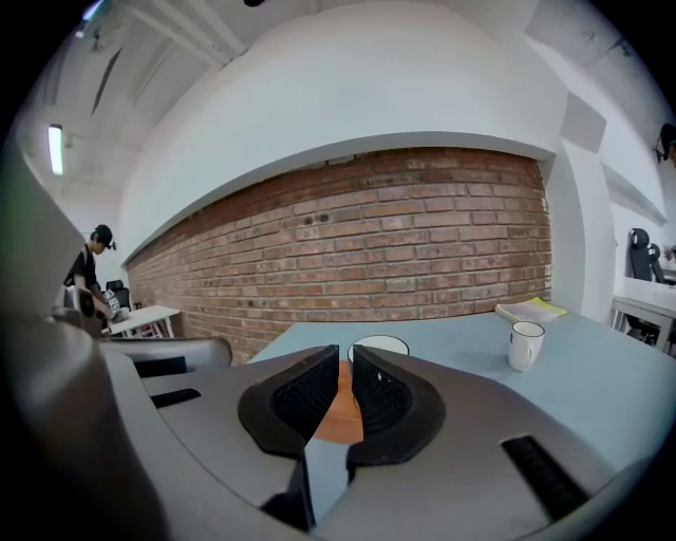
Query: Report the depth difference of point (388, 315) with respect to the table @ (454, 354). Answer in inches.
Result: 10 inches
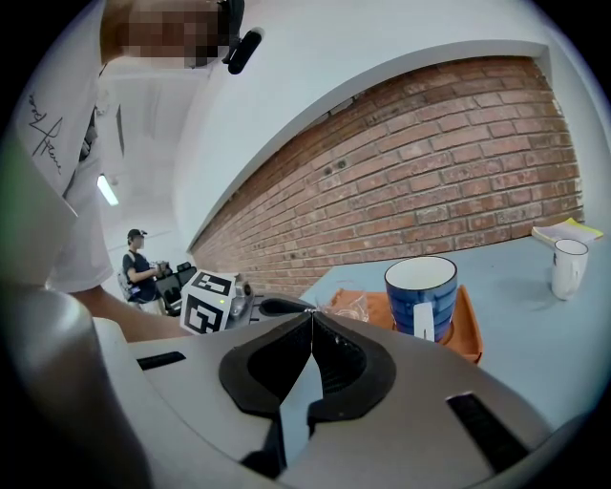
Query: Report the depth difference of point (203, 246) with respect to point (290, 187). Answer in inches.
Result: 55 inches
